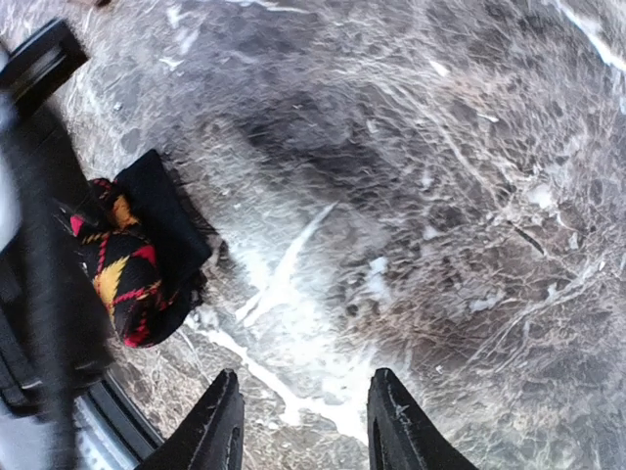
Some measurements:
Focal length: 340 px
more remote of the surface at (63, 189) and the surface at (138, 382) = The surface at (138, 382)
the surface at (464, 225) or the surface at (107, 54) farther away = The surface at (107, 54)
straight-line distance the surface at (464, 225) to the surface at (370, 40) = 91 millimeters
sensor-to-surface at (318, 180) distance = 142 millimeters
